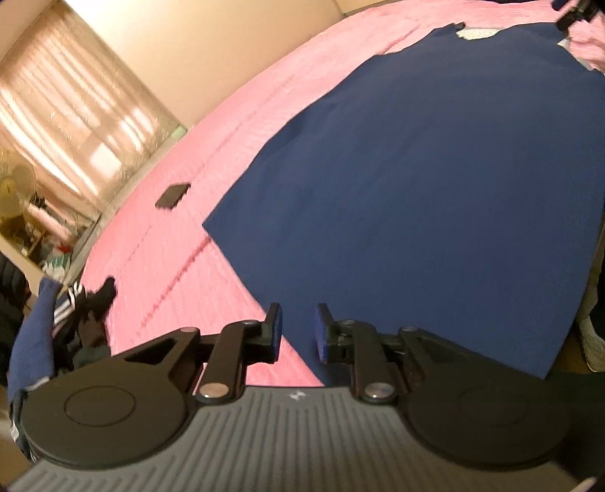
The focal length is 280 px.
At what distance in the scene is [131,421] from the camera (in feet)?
0.142

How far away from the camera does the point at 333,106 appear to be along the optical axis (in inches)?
15.80

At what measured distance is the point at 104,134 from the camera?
56.84 inches

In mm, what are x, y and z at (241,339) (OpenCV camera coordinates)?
(-20, 32, 90)

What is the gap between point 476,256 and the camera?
0.160 metres

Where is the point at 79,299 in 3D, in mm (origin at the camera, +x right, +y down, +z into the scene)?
(-442, 111, 428)

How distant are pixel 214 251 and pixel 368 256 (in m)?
0.218

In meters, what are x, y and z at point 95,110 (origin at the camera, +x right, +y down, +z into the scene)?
(-1.325, -0.863, 1.311)

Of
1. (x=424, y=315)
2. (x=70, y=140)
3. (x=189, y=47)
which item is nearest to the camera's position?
(x=424, y=315)

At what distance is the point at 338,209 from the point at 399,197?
0.060m

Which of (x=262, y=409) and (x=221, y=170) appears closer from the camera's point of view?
(x=262, y=409)

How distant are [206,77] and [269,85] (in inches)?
20.02

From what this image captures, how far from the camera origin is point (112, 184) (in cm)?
172.4

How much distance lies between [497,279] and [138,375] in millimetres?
186

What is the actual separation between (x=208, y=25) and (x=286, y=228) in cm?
126.5

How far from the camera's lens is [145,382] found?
0.190ft

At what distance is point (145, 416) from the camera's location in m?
0.046

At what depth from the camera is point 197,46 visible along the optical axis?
987 mm

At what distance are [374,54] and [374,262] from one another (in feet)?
1.731

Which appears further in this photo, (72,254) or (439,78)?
(72,254)

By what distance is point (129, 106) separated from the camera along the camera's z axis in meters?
1.391

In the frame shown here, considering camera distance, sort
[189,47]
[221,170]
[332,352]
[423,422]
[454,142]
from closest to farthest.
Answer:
[423,422], [332,352], [454,142], [221,170], [189,47]

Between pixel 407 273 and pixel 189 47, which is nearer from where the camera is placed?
pixel 407 273
